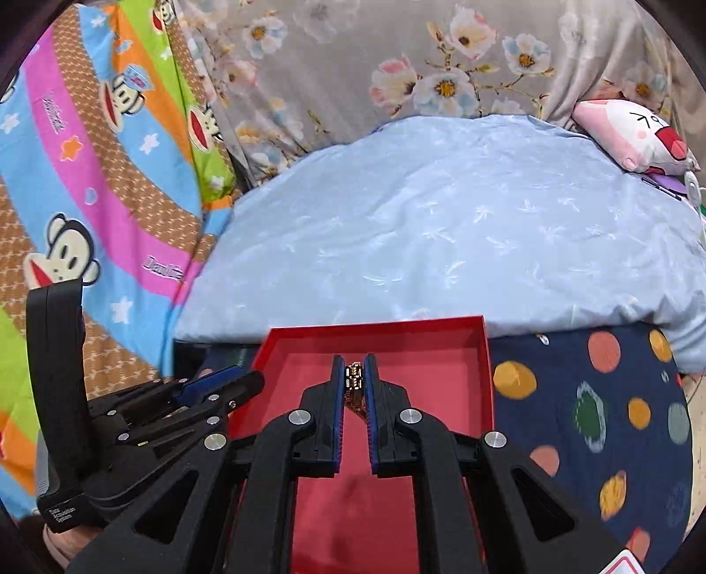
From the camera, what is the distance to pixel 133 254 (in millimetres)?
453

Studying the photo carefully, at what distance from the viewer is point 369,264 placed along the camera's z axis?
1.211 ft

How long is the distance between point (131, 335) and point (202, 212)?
15.17 inches

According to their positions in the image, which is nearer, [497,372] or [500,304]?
[497,372]

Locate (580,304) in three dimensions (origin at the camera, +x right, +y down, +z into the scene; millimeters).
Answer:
(237, 7, 215)

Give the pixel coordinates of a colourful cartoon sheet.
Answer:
[88,199]

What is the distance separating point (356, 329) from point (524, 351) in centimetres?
17.7

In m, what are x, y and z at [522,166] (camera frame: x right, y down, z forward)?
(0.379, -0.295, 0.481)

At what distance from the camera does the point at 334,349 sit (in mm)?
307

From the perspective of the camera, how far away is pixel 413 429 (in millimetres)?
71

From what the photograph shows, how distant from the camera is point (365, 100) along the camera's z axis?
75.1cm

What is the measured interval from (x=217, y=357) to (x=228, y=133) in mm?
820

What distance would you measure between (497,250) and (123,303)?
0.658 m

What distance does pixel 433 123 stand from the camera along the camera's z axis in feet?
2.414

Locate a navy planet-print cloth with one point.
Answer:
[596,420]

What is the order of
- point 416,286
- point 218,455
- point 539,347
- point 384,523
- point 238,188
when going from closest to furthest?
point 218,455 → point 384,523 → point 539,347 → point 416,286 → point 238,188

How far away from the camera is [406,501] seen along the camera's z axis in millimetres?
178

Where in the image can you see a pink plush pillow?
[636,137]

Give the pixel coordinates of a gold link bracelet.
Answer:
(354, 389)

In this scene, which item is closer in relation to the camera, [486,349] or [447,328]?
[486,349]

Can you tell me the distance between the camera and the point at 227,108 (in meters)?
0.777
